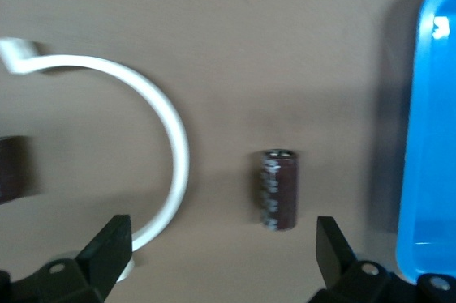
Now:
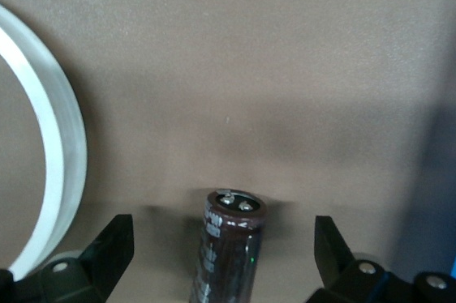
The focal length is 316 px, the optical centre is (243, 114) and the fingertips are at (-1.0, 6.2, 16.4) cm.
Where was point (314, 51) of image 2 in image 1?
[305, 60]
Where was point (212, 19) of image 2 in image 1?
[245, 52]
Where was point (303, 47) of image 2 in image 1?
[298, 59]
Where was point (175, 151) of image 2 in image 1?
[238, 133]
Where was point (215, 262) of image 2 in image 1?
[278, 186]
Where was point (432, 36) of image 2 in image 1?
[370, 40]
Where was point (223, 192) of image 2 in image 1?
[269, 150]
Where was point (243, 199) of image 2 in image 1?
[282, 152]
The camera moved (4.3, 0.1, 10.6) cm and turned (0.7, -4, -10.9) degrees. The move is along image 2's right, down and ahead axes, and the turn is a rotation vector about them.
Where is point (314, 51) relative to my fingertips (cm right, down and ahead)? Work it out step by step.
Same point in image 1: (305, 60)
Lens distortion: small
Corrected for the turn = (305, 60) rotated by (-0.7, 4, 10.9) degrees = (337, 78)
Disparity in y = 78 - 51 = 27 px
Pixels from centre = 78 - 114 = -36 px
Depth = (focal length * move down - pixels from centre * move ahead) / disparity = (316 * 0.1 - (-36) * 10.6) / 27 = (31.6 - (-381.6)) / 27 = 413.2 / 27 = 15.3 cm
Right of the camera = (x - centre x) * depth / focal length = (314 - 243) * 15.3 / 316 = 3.4 cm
Down from the camera = (y - centre y) * depth / focal length = (51 - 114) * 15.3 / 316 = -3.1 cm
From the fingertips = (right, down, depth) - fingertips = (3.4, -3.1, 15.3) - (-1.0, 6.2, 16.4) = (4.4, -9.3, -1.1) cm
Between the fingers? no
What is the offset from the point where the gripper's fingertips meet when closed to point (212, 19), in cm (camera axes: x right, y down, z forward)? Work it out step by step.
Same point in image 1: (245, 52)
Lens distortion: small
Corrected for the turn = (245, 52) rotated by (-0.7, 4, 10.9) degrees = (278, 59)
Disparity in x = 278 - 212 = 66 px
Pixels from centre = 278 - 243 = 35 px
Depth = (focal length * move right - pixels from centre * move ahead) / disparity = (316 * 4.3 - 35 * 10.6) / 66 = (1358.8 - 371) / 66 = 987.8 / 66 = 15.0 cm
Right of the camera = (x - centre x) * depth / focal length = (212 - 243) * 15.0 / 316 = -1.5 cm
Down from the camera = (y - centre y) * depth / focal length = (19 - 114) * 15.0 / 316 = -4.5 cm
From the fingertips = (right, down, depth) - fingertips = (-1.5, -4.5, 15.0) - (-1.0, 6.2, 16.4) = (-0.5, -10.7, -1.4) cm
Between the fingers? no
